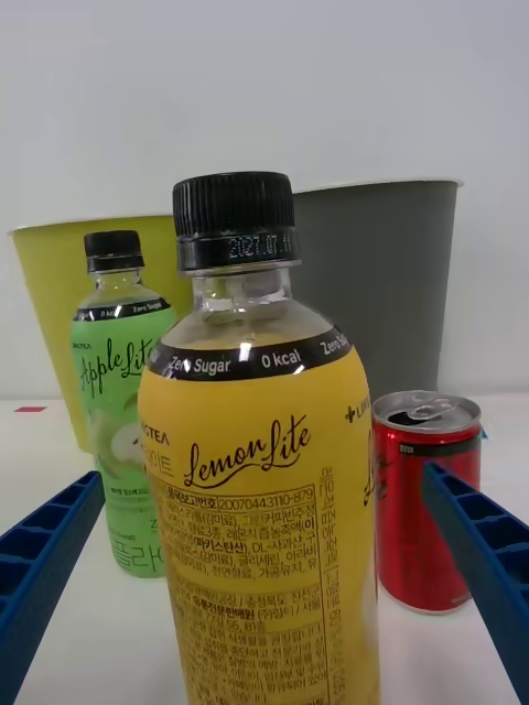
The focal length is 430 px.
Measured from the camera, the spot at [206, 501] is 0.096 m away.
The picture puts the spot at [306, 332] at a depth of 0.101 m.
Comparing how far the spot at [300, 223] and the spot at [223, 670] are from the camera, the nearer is the spot at [223, 670].
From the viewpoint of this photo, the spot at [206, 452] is 0.093 m away.
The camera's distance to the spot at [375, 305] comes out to 0.333 m.
